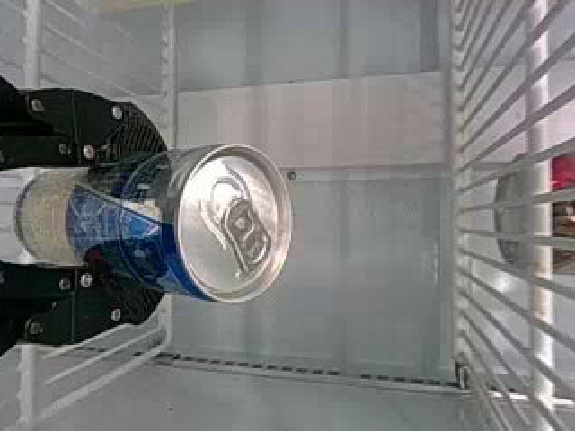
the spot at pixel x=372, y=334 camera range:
0.37 m
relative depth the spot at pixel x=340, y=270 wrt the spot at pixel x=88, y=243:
0.24 m
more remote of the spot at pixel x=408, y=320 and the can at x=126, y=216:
The spot at pixel x=408, y=320
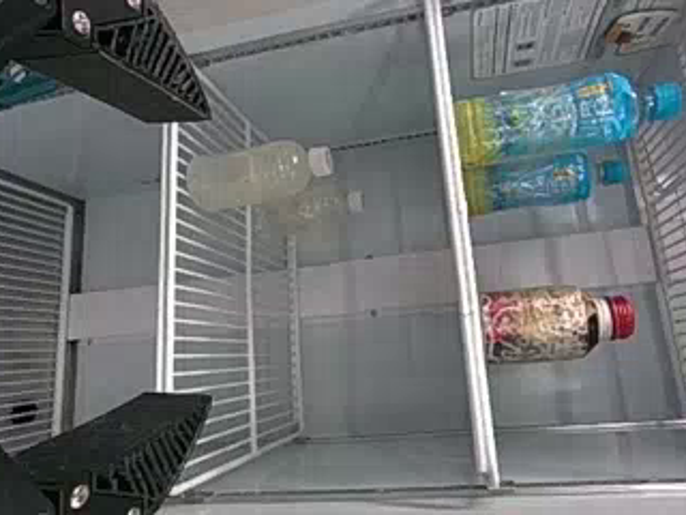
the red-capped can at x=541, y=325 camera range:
0.38 m
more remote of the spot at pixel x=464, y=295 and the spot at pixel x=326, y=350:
The spot at pixel x=326, y=350
